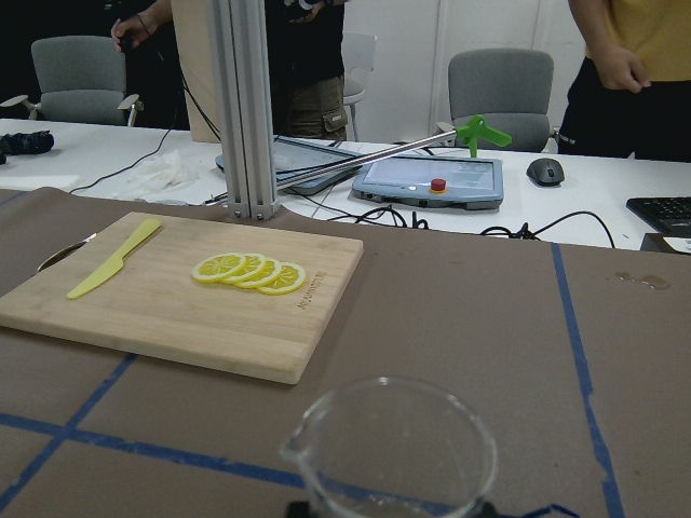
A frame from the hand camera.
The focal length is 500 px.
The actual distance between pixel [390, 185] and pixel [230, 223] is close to 0.425 m.
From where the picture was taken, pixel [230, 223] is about 0.670 m away.
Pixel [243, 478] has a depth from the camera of 0.345 m.
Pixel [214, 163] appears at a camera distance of 1.208 m.
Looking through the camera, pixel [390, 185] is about 1.003 m away.
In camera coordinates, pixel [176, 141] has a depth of 1.366 m.
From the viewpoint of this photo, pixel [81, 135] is 1.424 m away.
